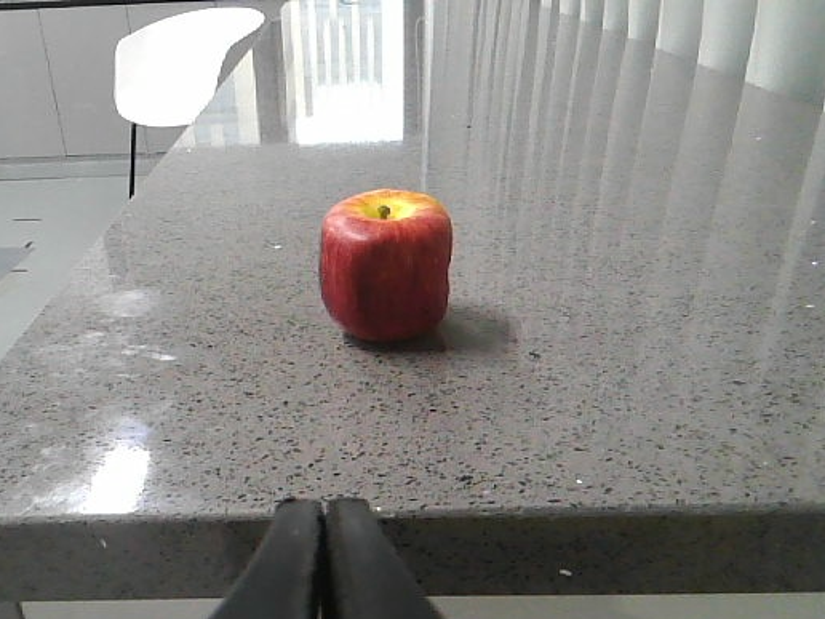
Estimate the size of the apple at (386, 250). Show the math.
Physical span ≈ 7.5 cm
Endpoints: (386, 189), (386, 341)
Span in the image = 341 - 189 = 152 px
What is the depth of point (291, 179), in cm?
66.8
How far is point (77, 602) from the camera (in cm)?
30.4
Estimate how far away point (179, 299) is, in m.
0.450
